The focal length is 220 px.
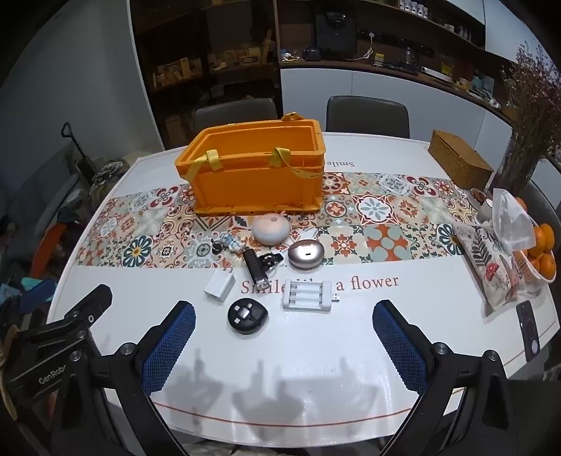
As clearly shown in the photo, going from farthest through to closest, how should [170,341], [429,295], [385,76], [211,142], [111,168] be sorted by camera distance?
[111,168] > [385,76] > [211,142] > [429,295] > [170,341]

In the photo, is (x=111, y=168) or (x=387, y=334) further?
(x=111, y=168)

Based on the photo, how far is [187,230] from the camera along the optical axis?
456 mm

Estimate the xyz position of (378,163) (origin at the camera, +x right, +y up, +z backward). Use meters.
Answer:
(0.295, 0.244, -0.595)

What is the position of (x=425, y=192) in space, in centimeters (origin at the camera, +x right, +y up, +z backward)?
(39.4, 13.6, -49.9)

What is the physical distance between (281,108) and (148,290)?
3.746 feet

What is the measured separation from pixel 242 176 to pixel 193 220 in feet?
0.571

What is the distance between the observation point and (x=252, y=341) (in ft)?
0.991

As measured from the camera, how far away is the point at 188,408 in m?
0.231

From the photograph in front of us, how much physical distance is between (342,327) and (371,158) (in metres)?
0.535

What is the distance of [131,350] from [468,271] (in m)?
0.533

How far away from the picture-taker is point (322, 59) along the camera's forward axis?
1054 millimetres

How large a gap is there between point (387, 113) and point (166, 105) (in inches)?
55.05

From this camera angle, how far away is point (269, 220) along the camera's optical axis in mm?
410

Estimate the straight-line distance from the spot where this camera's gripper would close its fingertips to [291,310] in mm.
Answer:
215

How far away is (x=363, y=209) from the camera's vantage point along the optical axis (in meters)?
0.466

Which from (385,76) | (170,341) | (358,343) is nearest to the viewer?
(170,341)

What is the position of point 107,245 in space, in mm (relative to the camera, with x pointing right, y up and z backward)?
(-487, -10, -449)

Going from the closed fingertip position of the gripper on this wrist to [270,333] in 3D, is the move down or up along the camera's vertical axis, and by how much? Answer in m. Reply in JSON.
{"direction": "down", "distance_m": 0.103}

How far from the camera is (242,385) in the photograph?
0.258 m

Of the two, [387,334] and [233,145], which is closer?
[387,334]

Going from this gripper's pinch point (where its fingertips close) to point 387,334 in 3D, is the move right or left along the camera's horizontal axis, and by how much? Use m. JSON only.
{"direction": "right", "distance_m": 0.051}

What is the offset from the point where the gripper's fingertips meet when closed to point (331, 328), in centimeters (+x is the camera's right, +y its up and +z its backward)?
(7.2, -9.6, -17.8)

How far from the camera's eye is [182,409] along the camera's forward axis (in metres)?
0.228

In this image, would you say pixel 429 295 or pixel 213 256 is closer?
pixel 429 295

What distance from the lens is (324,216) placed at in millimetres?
457

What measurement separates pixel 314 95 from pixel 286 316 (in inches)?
45.38
